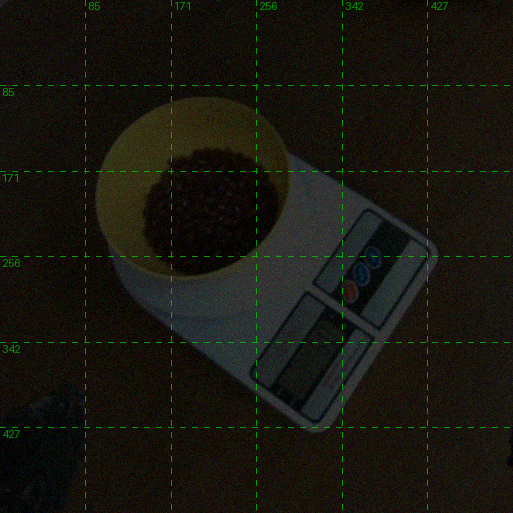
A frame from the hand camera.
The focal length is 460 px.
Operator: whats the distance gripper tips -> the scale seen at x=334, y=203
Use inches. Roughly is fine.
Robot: 10
